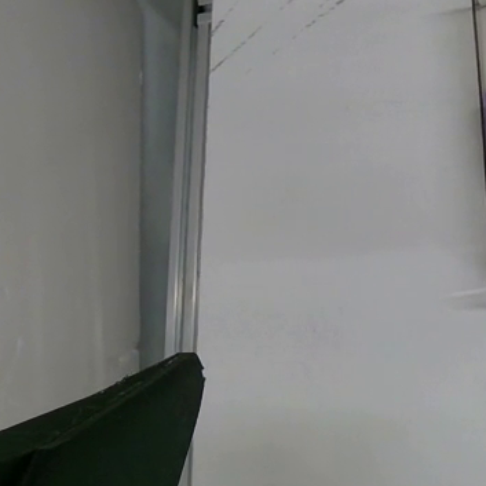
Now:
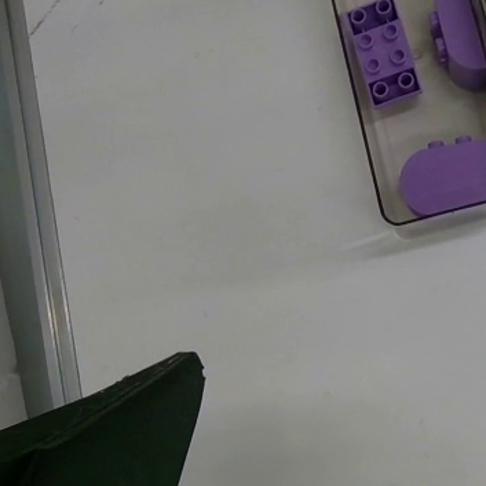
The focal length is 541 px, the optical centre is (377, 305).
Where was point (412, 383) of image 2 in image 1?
out of view
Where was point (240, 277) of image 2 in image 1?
[351, 304]
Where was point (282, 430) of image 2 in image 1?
[364, 446]
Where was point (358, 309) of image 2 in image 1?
[451, 351]
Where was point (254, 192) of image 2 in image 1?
[376, 232]
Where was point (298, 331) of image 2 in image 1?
[393, 361]
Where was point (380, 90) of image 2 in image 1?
out of view
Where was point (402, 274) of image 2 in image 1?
out of view
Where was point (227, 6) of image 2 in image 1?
[381, 70]
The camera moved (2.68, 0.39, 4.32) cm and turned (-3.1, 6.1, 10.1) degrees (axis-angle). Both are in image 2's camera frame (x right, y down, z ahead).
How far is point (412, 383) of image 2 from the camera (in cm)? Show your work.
In image 1: out of view, so can't triangulate
Depth ≈ 34.0 cm
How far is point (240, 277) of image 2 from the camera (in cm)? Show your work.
In image 1: (351, 304)
Lens distortion: small
With the camera's turn undone = (351, 304) rotated by (3.1, -6.1, -10.1) degrees = (291, 284)
Parallax in x = 291 - 240 = 51 px
Pixels from centre = 291 - 377 = -86 px
Depth = (focal length × move right - pixels from centre × move ahead) / parallax = (541 × 2.68 - (-86) × 4.32) / 51 = (1449.88 - (-371.52)) / 51 = 1821.4 / 51 = 35.7 cm
